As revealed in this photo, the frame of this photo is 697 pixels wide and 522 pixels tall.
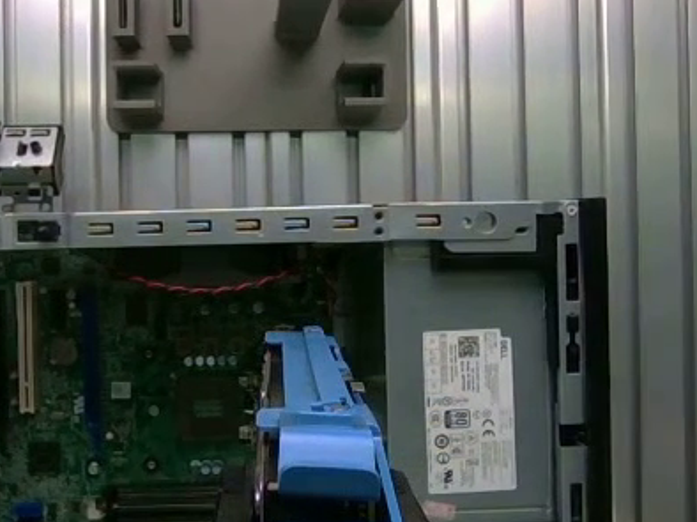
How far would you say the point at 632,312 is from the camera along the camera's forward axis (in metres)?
0.521

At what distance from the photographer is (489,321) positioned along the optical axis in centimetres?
34.3

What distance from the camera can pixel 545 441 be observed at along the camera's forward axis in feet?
1.142

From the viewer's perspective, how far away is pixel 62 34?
458 millimetres

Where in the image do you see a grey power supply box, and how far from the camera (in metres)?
(473, 407), 0.344 metres

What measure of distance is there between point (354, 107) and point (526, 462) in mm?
232

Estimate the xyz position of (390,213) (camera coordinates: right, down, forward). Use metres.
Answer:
(0.018, -0.022, 0.319)

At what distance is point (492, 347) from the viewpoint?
34.3 centimetres

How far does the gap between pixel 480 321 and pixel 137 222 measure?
0.547ft

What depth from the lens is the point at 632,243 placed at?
519 mm

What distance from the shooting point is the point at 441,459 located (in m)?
0.343

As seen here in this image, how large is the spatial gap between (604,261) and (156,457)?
1.005 ft

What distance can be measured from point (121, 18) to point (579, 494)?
0.380m

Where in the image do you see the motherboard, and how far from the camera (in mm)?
(153, 397), 461 mm

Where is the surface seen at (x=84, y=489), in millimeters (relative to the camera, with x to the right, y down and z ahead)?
(-177, 153, 457)

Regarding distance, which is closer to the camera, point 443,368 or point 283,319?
point 443,368

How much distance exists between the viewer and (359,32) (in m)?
0.481

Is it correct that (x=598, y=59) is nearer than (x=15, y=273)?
No

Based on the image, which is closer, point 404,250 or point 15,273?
point 404,250
